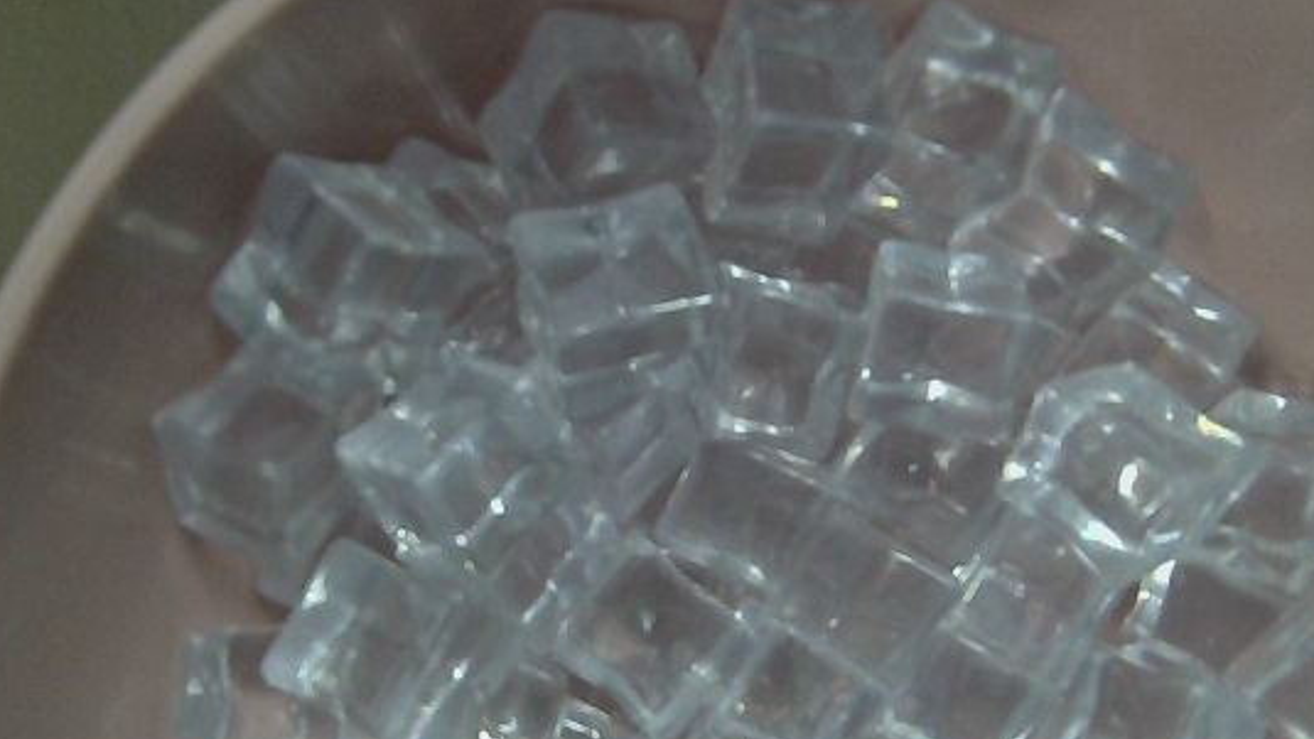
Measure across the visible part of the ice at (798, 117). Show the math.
Physical size: about 2.3 cm
Endpoints: (715, 117), (878, 117)
Apparent size = 878 - 715 = 163 px
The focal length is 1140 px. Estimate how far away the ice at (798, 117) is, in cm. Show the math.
Depth = focal length * physical size / apparent size = 1140 * 2.3 / 163 = 16.1 cm
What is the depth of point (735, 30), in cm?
15.2
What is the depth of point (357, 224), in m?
0.144
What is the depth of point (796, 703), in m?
0.166
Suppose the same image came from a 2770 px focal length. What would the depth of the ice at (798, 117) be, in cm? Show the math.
Depth = focal length * physical size / apparent size = 2770 * 2.3 / 163 = 39.1 cm
